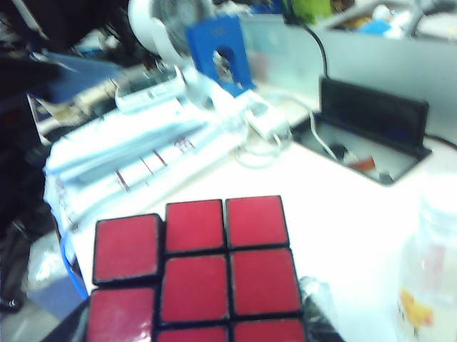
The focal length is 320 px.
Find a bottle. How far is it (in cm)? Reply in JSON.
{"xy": [427, 291], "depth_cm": 25.2}
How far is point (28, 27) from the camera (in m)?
2.695
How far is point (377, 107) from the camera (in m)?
0.568
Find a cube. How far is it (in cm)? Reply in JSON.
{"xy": [255, 221], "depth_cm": 9.8}
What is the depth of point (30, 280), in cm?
112.6
